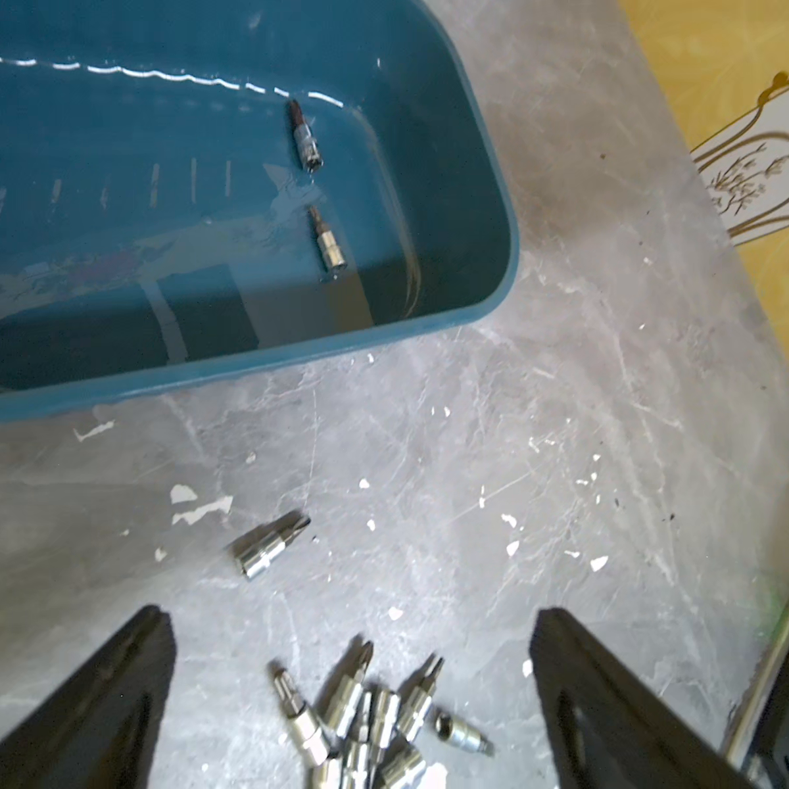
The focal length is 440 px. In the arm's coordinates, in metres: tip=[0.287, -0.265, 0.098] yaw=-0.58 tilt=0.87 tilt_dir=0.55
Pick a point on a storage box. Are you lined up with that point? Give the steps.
Storage box: at (19, 407)
Where the gripper would land if it went straight down: (238, 583)
Gap right in the picture ≈ -0.071 m
Gap up in the picture ≈ 0.046 m
Picture right, in the arm's axes = (cos(yaw), sin(yaw)) = (cos(-0.58), sin(-0.58)) = (0.836, -0.548)
Picture up, in the arm's axes = (-sin(yaw), cos(yaw)) = (0.548, 0.836)
Move = gap right · picture right + gap up · picture up = -0.071 · (0.836, -0.548) + 0.046 · (0.548, 0.836) = (-0.034, 0.077) m
Goal = tip + move = (0.287, -0.265) + (-0.034, 0.077) = (0.253, -0.188) m
Length of the move = √((-0.034)² + 0.077²) = 0.084 m
Lined up (within 0.02 m)? 0.084 ≥ 0.02, so no
